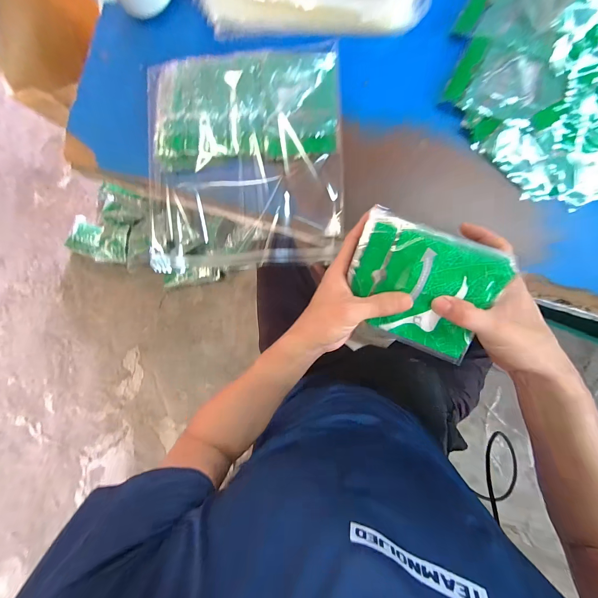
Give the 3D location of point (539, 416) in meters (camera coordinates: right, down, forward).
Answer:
(0.251, 0.122, 0.288)

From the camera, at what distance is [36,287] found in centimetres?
132.0

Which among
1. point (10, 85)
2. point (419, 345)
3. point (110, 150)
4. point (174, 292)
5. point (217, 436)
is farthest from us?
point (174, 292)

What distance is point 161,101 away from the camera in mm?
422

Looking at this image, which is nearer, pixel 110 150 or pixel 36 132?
pixel 110 150

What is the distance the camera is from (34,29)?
62.3cm

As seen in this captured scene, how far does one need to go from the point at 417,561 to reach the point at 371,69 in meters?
0.54

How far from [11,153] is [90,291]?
711 millimetres

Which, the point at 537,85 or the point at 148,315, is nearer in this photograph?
the point at 537,85

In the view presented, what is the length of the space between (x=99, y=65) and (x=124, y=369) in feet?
4.01

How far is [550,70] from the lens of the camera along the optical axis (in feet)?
1.16

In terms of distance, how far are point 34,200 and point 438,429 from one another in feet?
5.80

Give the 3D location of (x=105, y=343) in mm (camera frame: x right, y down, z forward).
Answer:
(-923, 214, 1313)

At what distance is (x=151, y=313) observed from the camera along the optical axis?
1.26 meters

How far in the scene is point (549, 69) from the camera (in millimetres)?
356

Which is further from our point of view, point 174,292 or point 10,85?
point 174,292

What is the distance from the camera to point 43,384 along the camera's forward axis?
1.41 meters

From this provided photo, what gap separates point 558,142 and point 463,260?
268 mm

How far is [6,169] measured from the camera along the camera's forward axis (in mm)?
1284

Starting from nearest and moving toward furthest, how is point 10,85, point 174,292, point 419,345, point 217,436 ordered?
point 419,345 < point 217,436 < point 10,85 < point 174,292

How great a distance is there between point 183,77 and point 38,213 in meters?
1.34

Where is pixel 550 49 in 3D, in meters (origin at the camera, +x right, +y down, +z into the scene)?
(0.325, -0.322, 0.356)

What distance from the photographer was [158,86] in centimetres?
42.5
